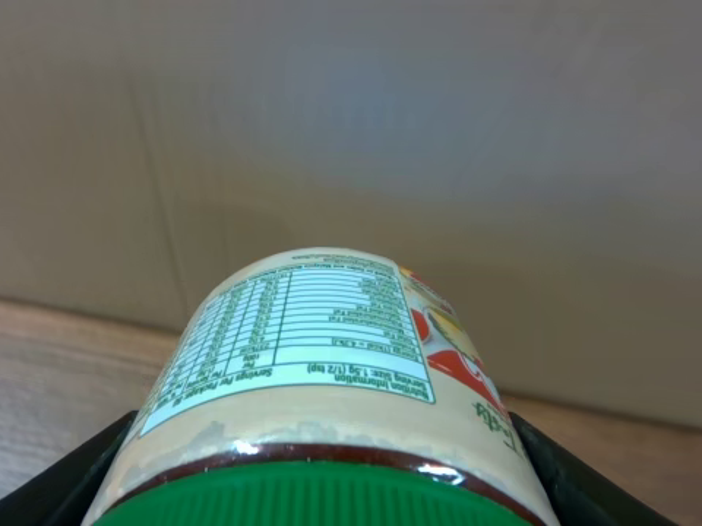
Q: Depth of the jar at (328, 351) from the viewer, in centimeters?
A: Somewhere near 7.0 cm.
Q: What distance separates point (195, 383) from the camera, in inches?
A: Maybe 2.7 in.
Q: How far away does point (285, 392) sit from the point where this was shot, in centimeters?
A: 6.2 cm.
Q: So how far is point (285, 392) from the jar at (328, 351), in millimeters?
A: Estimated: 10 mm.
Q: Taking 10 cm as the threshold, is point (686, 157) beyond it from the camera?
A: yes
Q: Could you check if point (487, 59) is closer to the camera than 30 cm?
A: yes
